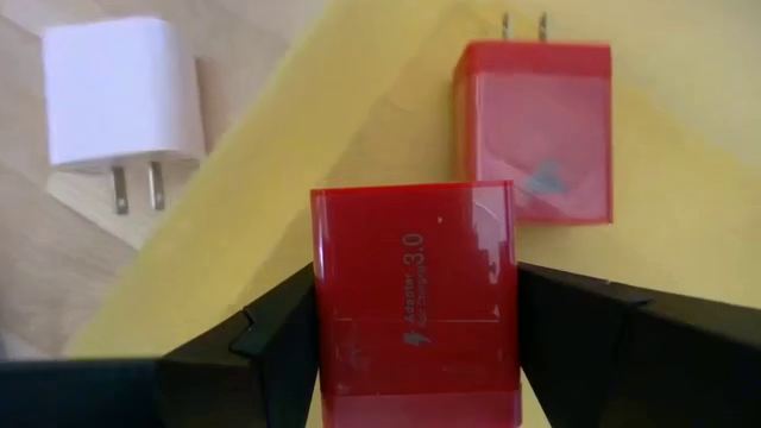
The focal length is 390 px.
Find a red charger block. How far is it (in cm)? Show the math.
Pixel: (416, 269)
Endpoints: (318, 311), (517, 303)
Size in the image = √((517 - 318)² + (311 - 303)²) = 199 px
Actual size ≈ 4.4 cm
Distance from the camera = focal length × actual size / size in the image = 390 × 4.4 / 199 = 8.6 cm
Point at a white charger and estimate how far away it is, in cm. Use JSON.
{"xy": [120, 63], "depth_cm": 11.7}
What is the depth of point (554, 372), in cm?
7.7
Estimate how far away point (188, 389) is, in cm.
4.0
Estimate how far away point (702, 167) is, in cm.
14.3
